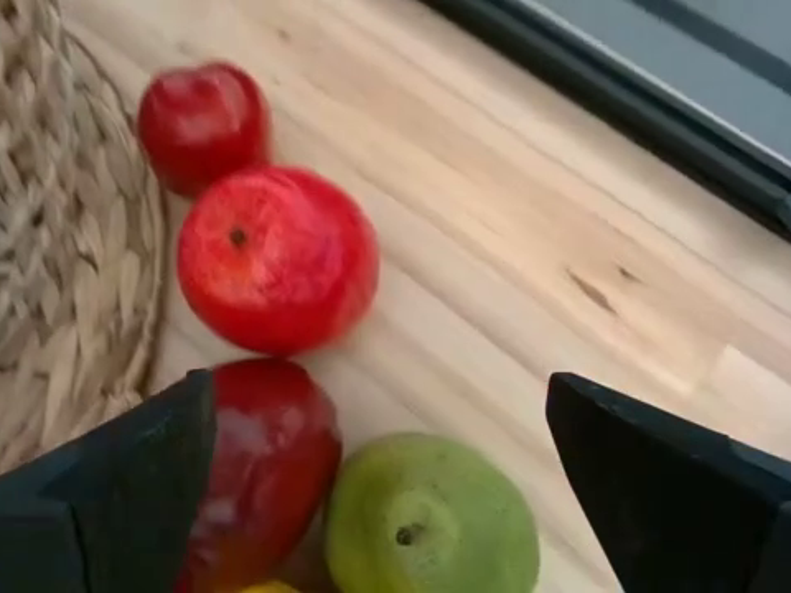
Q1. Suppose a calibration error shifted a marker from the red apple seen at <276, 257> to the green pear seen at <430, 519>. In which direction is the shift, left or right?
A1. Right.

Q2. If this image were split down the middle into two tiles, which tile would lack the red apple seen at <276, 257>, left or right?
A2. Right.

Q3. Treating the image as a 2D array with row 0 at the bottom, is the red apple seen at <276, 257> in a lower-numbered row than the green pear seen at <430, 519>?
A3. No.

